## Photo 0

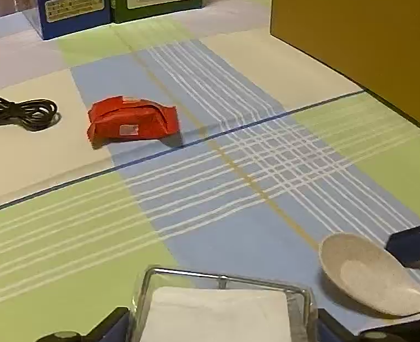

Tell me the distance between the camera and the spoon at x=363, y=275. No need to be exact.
193mm
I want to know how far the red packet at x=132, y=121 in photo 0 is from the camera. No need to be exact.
287mm
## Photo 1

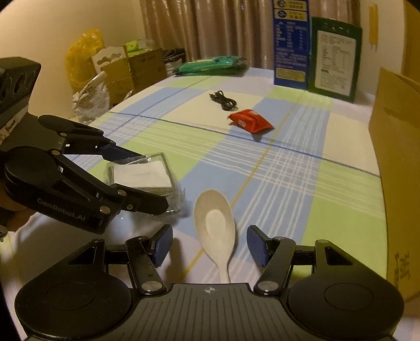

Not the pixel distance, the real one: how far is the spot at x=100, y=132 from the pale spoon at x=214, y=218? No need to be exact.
157mm
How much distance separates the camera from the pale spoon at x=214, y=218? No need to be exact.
155mm
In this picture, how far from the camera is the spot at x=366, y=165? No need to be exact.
220mm
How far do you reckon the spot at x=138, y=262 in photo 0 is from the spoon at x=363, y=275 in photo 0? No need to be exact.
118mm
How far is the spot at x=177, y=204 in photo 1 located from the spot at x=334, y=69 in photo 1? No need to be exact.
462mm
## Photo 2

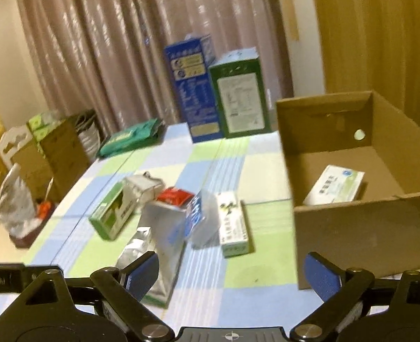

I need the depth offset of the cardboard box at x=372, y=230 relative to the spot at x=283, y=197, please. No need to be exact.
-231mm
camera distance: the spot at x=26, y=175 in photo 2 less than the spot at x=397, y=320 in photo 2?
no
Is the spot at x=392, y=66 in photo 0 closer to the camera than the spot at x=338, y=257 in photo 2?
no
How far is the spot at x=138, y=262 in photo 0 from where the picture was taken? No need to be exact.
212mm
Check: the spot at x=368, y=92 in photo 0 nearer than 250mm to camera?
no
